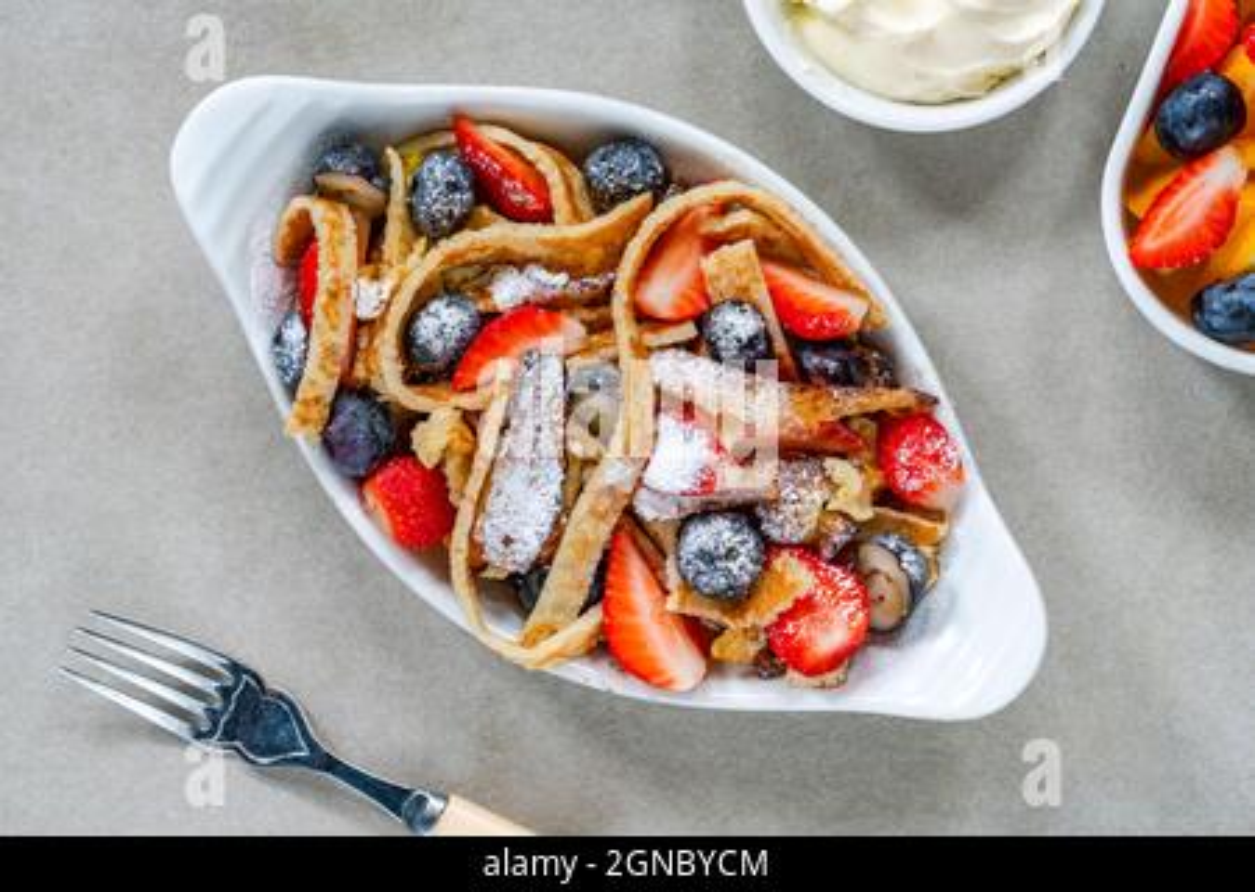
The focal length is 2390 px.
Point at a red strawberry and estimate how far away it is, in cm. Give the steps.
Pixel: (648, 623)
Edges: (612, 539), (679, 689)
Size in pixels = √((679 - 612)² + (689 - 539)²) = 164 px
Physical size ≈ 4.0 cm
Distance = focal length · physical size / size in pixels = 2390 · 4.0 / 164 = 58.3 cm
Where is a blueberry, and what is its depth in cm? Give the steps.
Pixel: (893, 578)
Edges: (891, 533), (893, 628)
Size in pixels = √((893 - 891)² + (628 - 533)²) = 95 px
Physical size ≈ 2.3 cm
Distance = focal length · physical size / size in pixels = 2390 · 2.3 / 95 = 57.9 cm
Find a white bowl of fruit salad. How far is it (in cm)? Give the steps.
Pixel: (609, 397)
Edges: (191, 121), (1027, 681)
Size in pixels = √((1027 - 191)² + (681 - 121)²) = 1006 px
Physical size ≈ 24.1 cm
Distance = focal length · physical size / size in pixels = 2390 · 24.1 / 1006 = 57.3 cm
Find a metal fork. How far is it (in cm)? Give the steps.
Pixel: (252, 723)
Edges: (79, 634), (520, 834)
Size in pixels = √((520 - 79)² + (834 - 634)²) = 484 px
Physical size ≈ 12.7 cm
Distance = focal length · physical size / size in pixels = 2390 · 12.7 / 484 = 62.7 cm
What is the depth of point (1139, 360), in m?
0.625
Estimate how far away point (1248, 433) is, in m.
0.628
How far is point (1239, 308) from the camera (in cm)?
56.6
